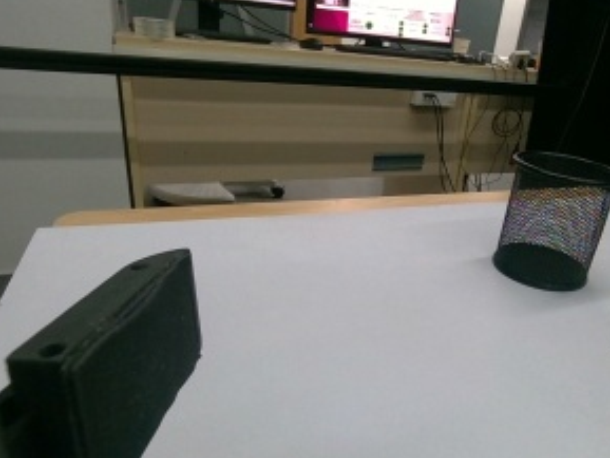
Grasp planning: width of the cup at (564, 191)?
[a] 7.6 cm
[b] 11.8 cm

a

